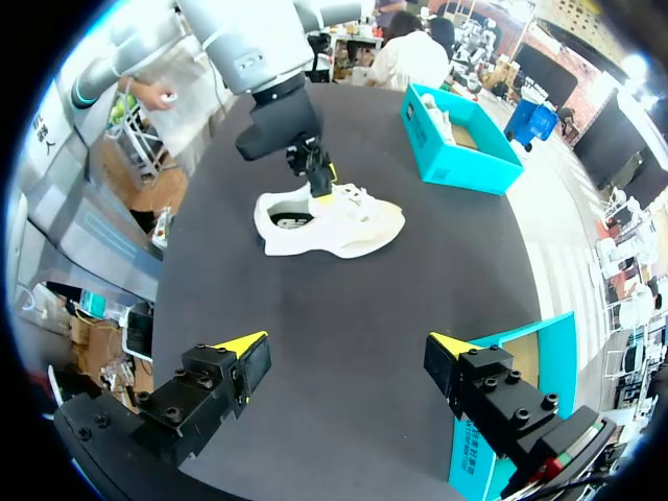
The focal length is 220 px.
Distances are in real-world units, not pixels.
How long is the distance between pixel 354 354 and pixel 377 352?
4.2 centimetres

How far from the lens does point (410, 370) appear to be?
14.27 inches

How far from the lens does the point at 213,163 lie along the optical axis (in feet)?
1.657

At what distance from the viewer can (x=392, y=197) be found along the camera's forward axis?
50.6 centimetres

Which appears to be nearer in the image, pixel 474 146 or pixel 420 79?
pixel 474 146

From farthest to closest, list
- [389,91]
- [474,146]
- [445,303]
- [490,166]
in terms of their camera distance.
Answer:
[389,91] > [474,146] > [490,166] > [445,303]

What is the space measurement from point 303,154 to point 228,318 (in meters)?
0.324

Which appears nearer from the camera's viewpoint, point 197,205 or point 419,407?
point 419,407

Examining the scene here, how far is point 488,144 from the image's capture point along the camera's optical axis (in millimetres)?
578

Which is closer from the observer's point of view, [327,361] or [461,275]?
[327,361]

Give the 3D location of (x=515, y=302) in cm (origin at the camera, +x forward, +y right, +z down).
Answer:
(43.6, 42.5, 11.6)

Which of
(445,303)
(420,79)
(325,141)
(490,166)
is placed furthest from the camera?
(420,79)

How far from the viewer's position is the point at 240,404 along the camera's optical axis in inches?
2.67

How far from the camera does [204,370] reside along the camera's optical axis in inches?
2.37

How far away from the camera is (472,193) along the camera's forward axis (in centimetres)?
55.1

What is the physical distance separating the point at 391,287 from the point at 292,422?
1.059ft

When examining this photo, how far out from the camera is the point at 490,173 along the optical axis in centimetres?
48.3

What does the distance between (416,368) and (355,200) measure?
332 millimetres

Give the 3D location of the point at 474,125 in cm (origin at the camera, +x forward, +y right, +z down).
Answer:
(63.2, 48.2, -50.2)

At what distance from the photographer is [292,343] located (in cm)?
36.2

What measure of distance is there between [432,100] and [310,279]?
2.134 ft

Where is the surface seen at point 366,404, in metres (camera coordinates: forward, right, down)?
(0.331, 0.033, 0.266)

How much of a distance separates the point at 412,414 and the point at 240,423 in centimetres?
32.7
